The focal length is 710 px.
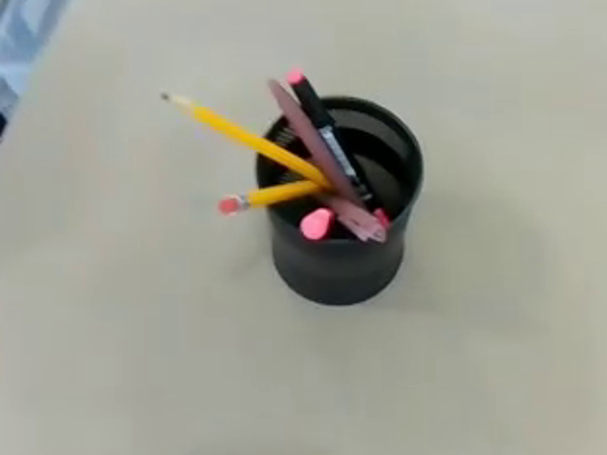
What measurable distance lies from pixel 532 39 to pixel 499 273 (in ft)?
0.617

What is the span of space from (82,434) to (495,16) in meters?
0.410

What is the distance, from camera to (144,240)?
1.450 ft

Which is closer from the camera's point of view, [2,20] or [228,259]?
[228,259]

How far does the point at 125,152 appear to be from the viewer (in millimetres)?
467

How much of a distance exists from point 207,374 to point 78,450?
9.1 cm

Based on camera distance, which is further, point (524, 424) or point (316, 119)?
point (524, 424)

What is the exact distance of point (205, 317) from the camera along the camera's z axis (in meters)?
0.421

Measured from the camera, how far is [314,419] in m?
0.395

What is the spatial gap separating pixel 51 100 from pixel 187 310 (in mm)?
195

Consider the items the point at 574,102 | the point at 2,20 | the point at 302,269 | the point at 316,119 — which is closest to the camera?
the point at 316,119

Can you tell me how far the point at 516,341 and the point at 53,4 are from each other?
1553 mm

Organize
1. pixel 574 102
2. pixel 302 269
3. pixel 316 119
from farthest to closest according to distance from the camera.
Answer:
pixel 574 102 → pixel 302 269 → pixel 316 119

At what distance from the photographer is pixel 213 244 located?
44.0 centimetres

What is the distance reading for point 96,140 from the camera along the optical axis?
0.472m

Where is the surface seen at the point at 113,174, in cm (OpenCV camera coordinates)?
(-12.6, -3.7, 46.1)

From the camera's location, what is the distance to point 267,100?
479 millimetres

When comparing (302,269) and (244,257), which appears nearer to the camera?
(302,269)

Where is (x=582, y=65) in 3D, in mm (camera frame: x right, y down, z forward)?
(205, -123, 486)

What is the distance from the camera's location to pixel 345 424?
0.393 meters

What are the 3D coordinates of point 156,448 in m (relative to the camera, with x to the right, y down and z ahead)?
(-0.085, 0.128, 0.390)

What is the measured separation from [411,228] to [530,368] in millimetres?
113

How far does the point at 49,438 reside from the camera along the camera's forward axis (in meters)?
0.394
